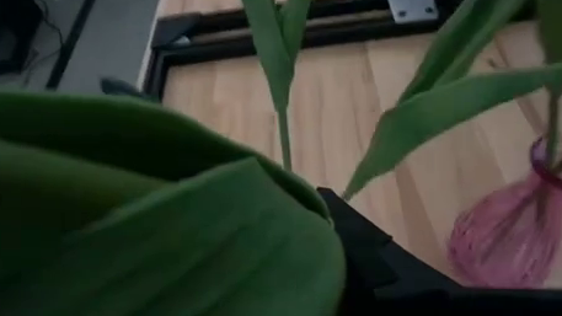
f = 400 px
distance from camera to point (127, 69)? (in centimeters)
About 181.8 centimeters
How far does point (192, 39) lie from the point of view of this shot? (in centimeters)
About 50.2 centimeters
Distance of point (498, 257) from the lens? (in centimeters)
About 26.8 centimeters
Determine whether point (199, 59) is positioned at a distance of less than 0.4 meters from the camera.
No
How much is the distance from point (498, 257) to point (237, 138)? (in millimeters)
About 261 millimeters
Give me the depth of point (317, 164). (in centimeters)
About 39.0 centimeters
